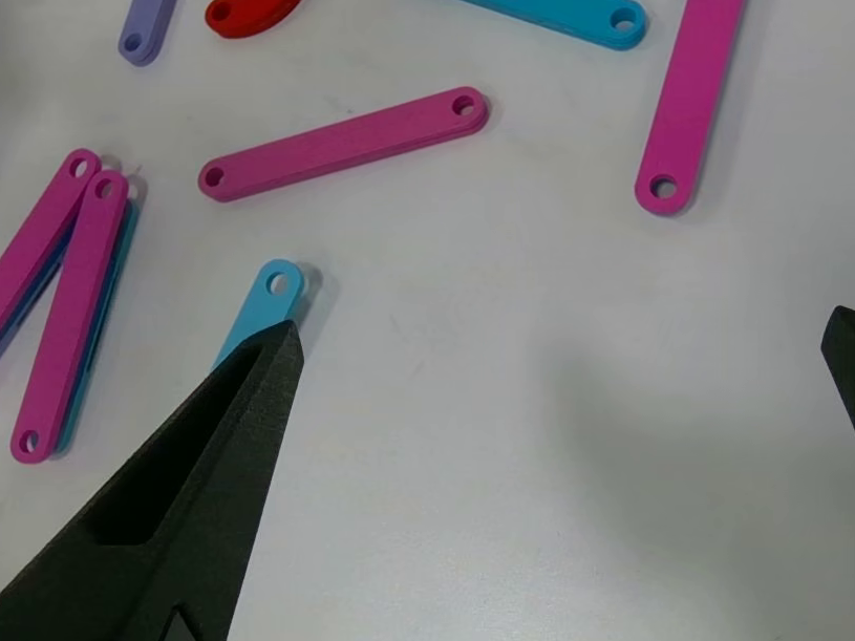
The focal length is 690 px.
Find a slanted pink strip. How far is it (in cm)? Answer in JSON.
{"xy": [345, 143], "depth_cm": 27.9}
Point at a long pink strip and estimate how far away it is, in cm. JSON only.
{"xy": [689, 93], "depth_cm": 24.5}
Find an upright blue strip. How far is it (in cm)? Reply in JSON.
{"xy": [264, 302], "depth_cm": 26.5}
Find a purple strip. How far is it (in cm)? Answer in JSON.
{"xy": [147, 14], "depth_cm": 32.2}
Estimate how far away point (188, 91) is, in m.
0.315
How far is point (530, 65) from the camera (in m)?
0.276
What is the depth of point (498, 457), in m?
0.243
